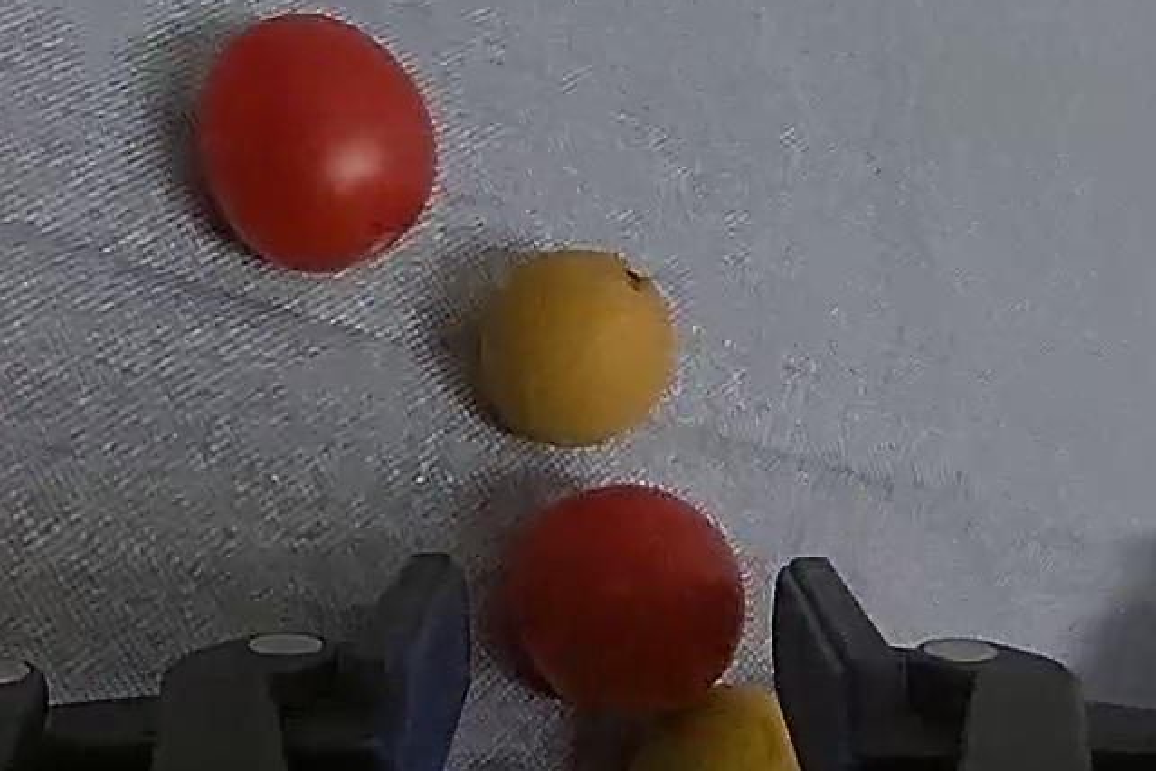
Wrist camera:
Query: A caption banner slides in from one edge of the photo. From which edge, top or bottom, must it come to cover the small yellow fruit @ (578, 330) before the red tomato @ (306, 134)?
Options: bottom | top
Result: bottom
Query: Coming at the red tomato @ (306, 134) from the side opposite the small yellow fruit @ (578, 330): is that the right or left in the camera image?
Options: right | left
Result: left
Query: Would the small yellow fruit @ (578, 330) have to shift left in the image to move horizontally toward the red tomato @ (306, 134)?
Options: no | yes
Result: yes
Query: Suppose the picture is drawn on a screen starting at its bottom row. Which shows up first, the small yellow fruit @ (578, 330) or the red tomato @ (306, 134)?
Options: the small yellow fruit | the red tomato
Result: the small yellow fruit
